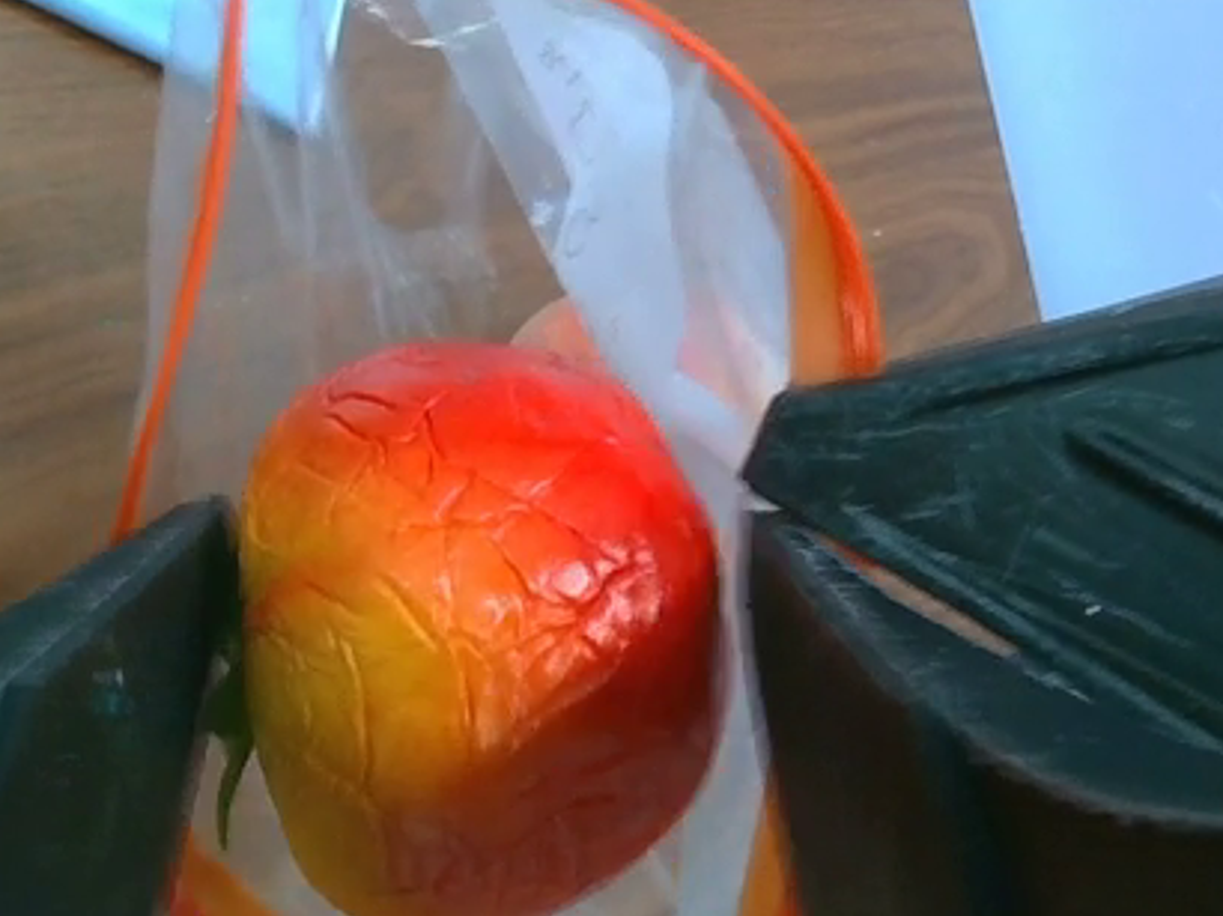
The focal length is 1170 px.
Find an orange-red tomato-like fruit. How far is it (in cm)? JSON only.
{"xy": [484, 568], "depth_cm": 11.8}
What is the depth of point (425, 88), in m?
0.342
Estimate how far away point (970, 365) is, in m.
0.130
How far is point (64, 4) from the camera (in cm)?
26.7
